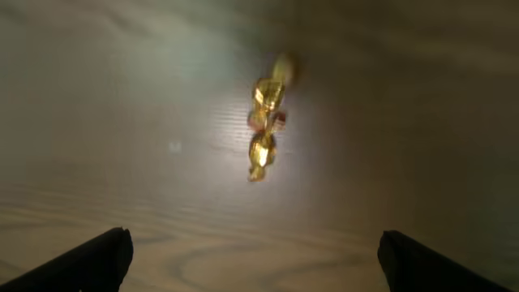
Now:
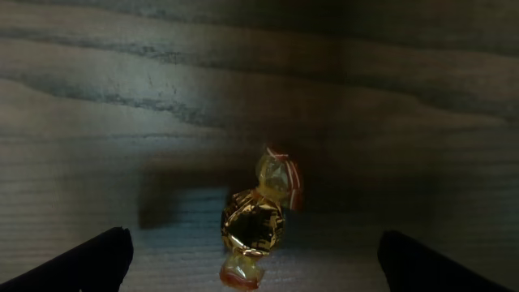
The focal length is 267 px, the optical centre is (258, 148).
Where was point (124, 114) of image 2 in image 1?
[212, 40]
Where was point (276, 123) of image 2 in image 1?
[282, 55]
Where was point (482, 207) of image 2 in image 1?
[378, 114]
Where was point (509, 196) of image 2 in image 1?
[391, 110]
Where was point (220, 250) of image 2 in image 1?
[245, 118]
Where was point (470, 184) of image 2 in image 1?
[373, 100]
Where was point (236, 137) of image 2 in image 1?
[262, 59]
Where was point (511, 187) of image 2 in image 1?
[392, 105]
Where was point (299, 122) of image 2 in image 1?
[293, 55]
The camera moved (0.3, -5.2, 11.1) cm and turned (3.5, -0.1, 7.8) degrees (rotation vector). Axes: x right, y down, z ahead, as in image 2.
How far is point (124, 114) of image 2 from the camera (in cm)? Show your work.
In image 1: (212, 40)
Lens distortion: small
Corrected for the turn = (212, 40) rotated by (-3.5, 0.1, -7.8) degrees = (201, 66)
Parallax in x = 201 − 124 = 77 px
Pixels from centre = 201 − 258 = -57 px
Depth = (focal length × move right − pixels from centre × move ahead) / parallax = (267 × 0.3 − (-57) × 11.1) / 77 = (80.1 − (-632.7)) / 77 = 712.8 / 77 = 9.3 cm
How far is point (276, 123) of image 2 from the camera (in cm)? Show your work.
In image 1: (282, 55)
Lens distortion: small
Corrected for the turn = (282, 55) rotated by (-3.5, 0.1, -7.8) degrees = (270, 71)
Parallax in y = 71 − 123 = -52 px
Pixels from centre = 71 − 148 = -77 px
Depth = (focal length × move down − pixels from centre × move ahead) / parallax = (267 × (-5.2) − (-77) × 11.1) / (-52) = (-1388.4 − (-854.7)) / (-52) = -533.7 / (-52) = 10.3 cm
